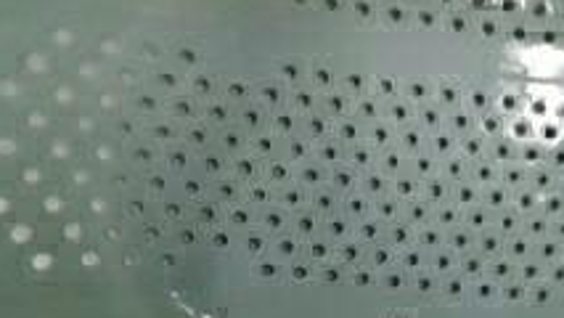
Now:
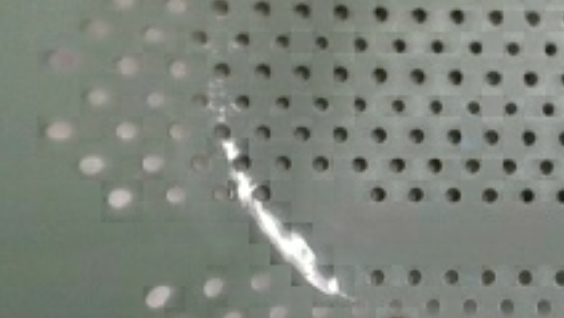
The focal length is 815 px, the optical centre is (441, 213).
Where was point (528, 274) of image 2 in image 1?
out of view
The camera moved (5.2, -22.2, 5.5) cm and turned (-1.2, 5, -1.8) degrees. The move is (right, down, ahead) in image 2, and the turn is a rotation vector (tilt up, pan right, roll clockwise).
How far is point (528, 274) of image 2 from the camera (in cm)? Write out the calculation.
In image 1: out of view, so can't triangulate
Estimated depth ≈ 19.1 cm
